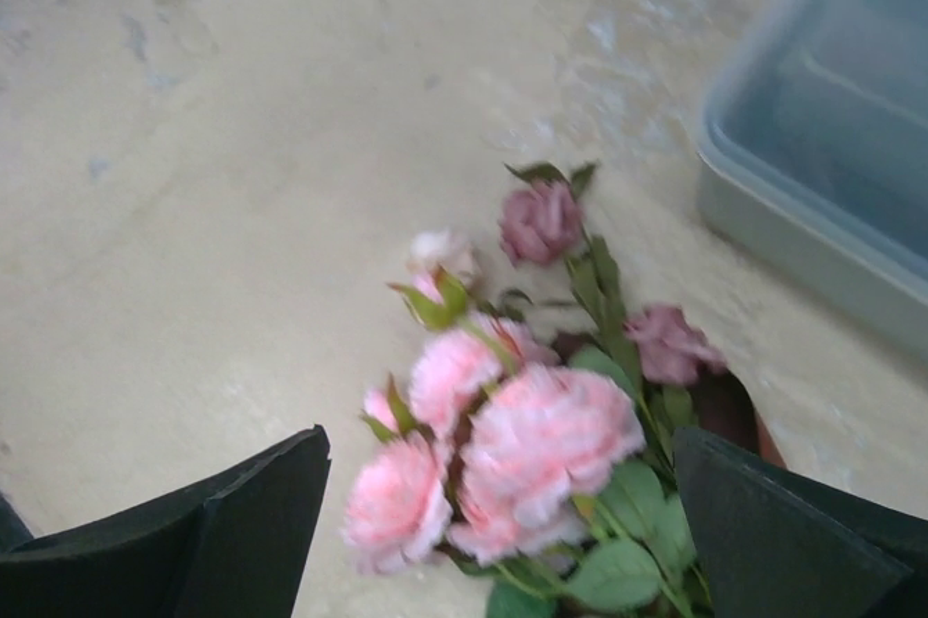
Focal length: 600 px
If this photo were rotated 180 degrees, which would then sit nearer the top edge, the bouquet or the pink bloom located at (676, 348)? Return JSON. Answer: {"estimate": "the bouquet"}
An instruction says 'move ___ from the pink bloom to reach the bouquet' in the camera's view. Which word would make it wrong, left or right? Return JSON. Answer: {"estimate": "right"}
Sweeping sideways from the photo's centre, which direction gets you to the edge without ever passing the pink bloom, right or left? Return JSON. Answer: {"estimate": "left"}
If you read the image row by row starting at the bottom edge, which of the bouquet or the pink bloom comes up first? Return JSON. Answer: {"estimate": "the bouquet"}
